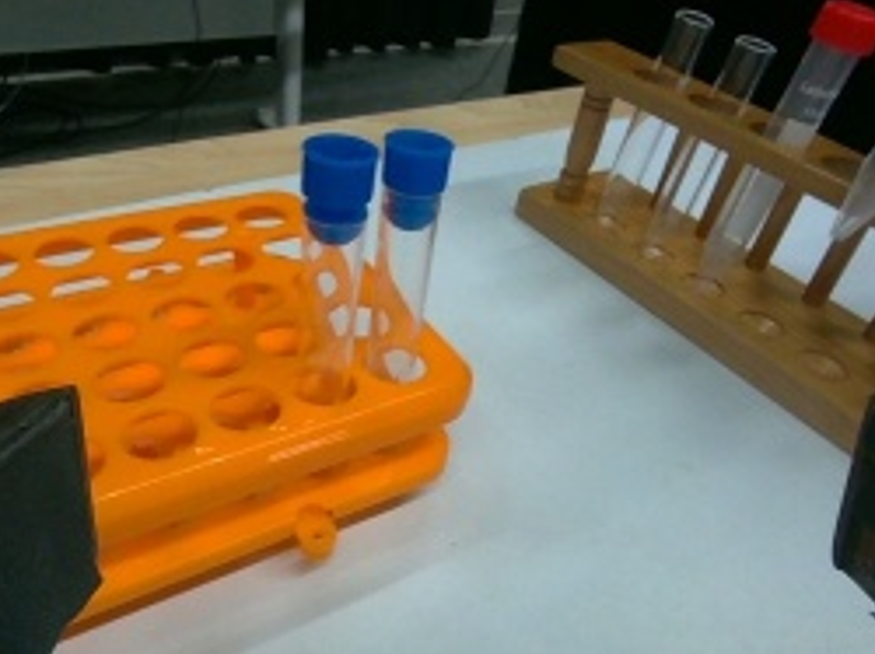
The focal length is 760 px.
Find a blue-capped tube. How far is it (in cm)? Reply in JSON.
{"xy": [414, 152], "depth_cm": 17.0}
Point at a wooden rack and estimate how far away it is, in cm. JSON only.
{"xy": [817, 354], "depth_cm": 30.6}
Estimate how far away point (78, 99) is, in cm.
188.8
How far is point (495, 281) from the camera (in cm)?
34.4
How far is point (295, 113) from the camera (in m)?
1.800
